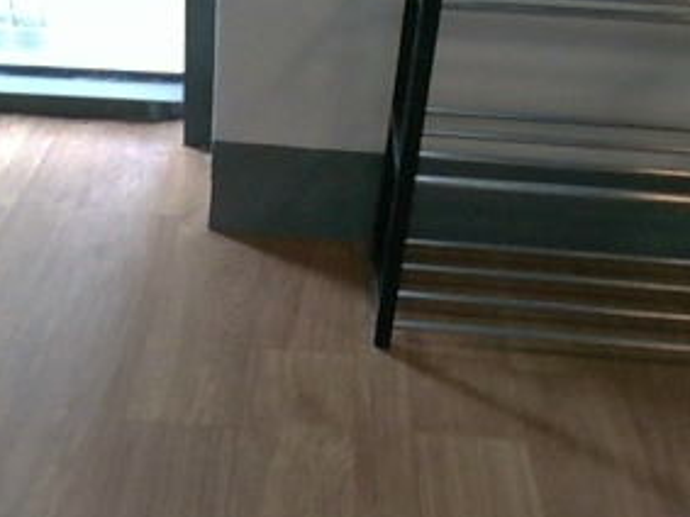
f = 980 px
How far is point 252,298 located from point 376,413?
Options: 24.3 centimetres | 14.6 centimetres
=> 24.3 centimetres
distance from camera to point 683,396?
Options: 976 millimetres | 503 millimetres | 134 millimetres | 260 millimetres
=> 976 millimetres
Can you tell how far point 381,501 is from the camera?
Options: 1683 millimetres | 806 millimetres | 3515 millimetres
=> 806 millimetres
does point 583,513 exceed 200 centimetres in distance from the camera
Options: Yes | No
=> No
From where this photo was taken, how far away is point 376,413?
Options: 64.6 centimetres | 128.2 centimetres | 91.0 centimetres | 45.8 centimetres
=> 91.0 centimetres
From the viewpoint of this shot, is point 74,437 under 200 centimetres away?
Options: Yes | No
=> Yes
